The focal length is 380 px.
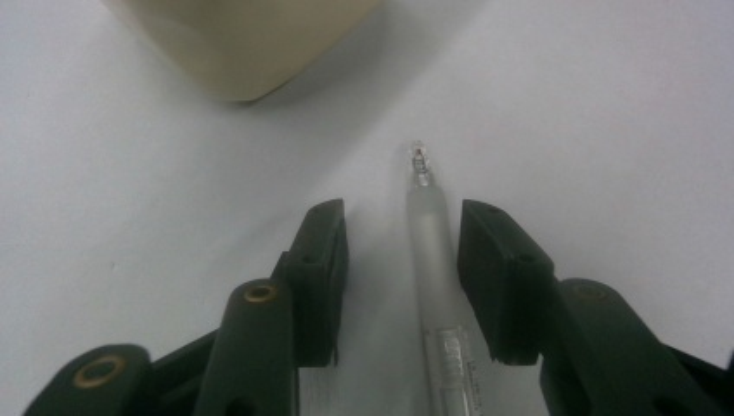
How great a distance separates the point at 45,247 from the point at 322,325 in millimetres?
94

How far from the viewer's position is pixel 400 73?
13.0cm

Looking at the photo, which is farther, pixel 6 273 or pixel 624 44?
pixel 624 44

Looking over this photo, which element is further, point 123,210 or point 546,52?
point 546,52

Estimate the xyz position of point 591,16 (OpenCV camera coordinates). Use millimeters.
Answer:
(84, -72, 140)

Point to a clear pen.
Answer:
(430, 260)

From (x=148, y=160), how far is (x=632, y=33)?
6.94 inches

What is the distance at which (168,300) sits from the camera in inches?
4.19

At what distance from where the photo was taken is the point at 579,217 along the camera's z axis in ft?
0.386

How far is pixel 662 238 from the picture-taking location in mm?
117

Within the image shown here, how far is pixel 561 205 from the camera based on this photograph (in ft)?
0.389

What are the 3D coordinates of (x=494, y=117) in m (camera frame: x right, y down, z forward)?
(0.043, -0.031, 0.127)

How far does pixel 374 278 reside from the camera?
11.0cm

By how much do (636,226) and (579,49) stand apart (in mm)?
66

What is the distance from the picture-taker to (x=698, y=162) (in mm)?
125

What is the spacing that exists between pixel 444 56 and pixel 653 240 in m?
0.091

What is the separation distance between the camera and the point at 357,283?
4.32 inches

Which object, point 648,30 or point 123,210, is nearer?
point 123,210
